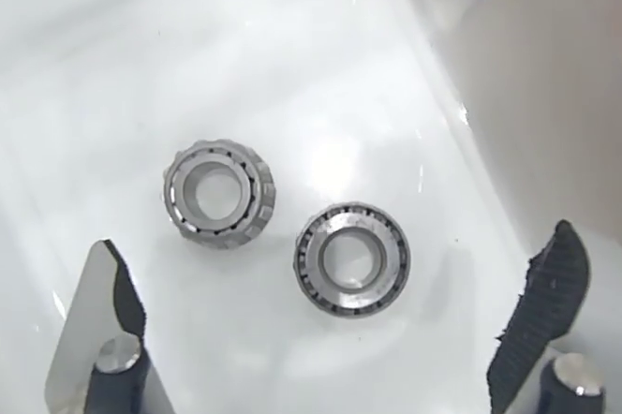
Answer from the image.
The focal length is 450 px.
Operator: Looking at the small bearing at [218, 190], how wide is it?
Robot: About 37 millimetres.
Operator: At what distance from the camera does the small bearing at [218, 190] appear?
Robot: Somewhere near 155 millimetres.
